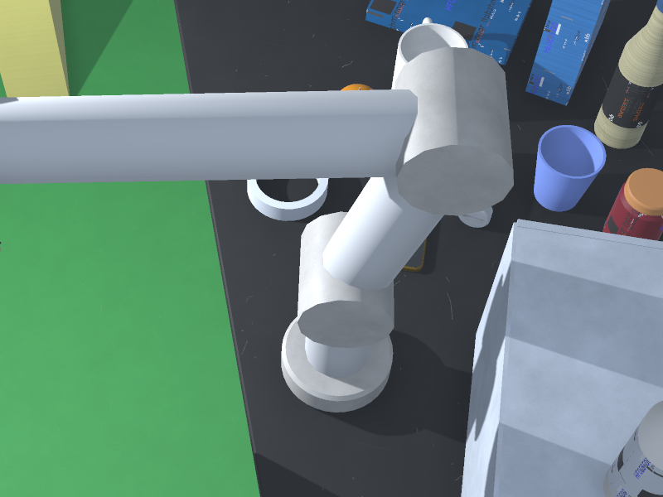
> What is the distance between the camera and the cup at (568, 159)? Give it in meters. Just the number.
1.34
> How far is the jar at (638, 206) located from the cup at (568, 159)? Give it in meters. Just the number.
0.14
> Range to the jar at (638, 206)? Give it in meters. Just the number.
1.23
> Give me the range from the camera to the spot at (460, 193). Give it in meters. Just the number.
0.86
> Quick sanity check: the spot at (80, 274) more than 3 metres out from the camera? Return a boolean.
false
